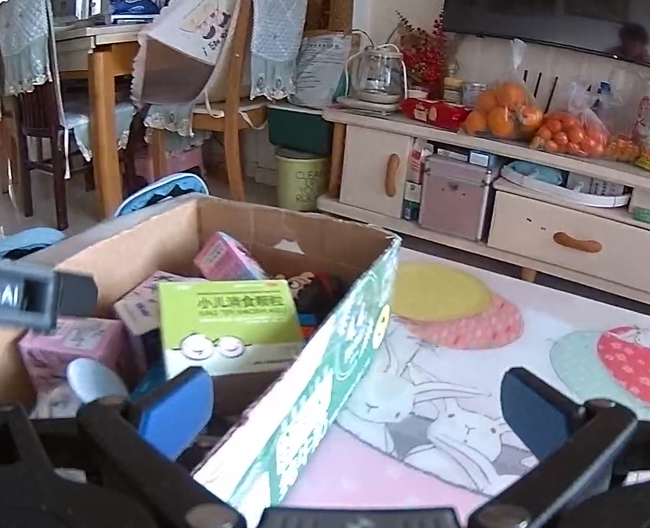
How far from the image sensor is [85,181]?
2.06 metres

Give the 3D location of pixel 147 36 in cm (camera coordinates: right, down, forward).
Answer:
(-56.8, -70.6, 136.0)

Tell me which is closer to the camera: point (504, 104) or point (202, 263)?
point (202, 263)

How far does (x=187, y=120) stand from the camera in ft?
5.42

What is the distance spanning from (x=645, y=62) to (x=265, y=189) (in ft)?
4.95

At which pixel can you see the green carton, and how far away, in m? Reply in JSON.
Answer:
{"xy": [230, 323], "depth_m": 0.284}

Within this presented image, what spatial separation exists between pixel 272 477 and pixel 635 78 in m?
1.53

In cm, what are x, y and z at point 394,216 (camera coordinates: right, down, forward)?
(21.9, -15.2, 155.1)

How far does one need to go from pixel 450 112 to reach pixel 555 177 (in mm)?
360

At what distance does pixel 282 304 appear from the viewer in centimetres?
30.4

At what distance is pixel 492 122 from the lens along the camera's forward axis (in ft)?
4.10

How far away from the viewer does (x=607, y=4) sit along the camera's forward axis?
3.778 ft

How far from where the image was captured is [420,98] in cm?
146.7

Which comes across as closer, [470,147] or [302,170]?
[470,147]

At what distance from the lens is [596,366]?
0.39 meters

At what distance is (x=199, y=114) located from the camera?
164.9cm

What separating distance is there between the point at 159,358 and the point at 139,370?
0.062ft
